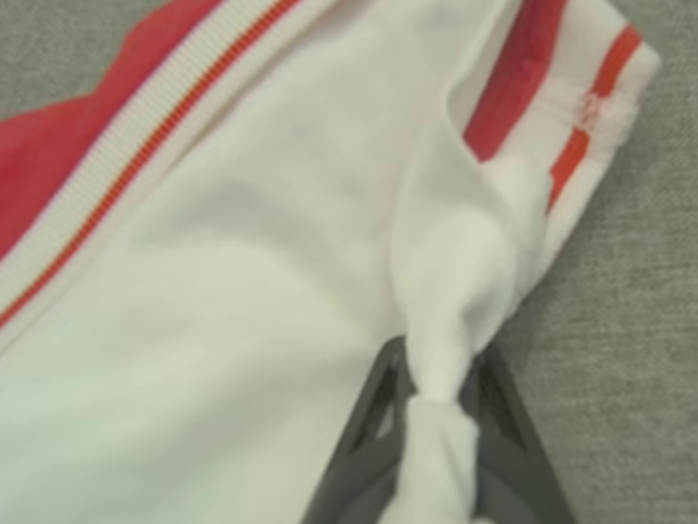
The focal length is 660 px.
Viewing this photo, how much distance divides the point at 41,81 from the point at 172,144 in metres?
0.064

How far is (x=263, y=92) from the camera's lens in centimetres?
10.1

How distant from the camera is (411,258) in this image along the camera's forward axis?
0.091 m

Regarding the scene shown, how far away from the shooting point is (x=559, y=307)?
0.310 feet

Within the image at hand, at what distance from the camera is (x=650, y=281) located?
0.305 feet

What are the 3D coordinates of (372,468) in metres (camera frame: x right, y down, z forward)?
(0.003, 0.023, 0.072)

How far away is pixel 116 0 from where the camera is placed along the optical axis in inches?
6.42

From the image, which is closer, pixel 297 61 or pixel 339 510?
pixel 339 510

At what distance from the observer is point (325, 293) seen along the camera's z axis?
103 mm

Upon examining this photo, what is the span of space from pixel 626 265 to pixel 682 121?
0.099ft

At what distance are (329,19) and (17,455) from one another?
0.079 meters

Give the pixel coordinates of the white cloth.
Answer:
(93, 422)

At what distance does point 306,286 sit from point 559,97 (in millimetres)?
50

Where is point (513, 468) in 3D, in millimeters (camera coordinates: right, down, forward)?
(18, 23, 69)

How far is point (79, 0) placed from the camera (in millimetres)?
167

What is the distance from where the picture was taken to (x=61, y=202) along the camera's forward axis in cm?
11.3
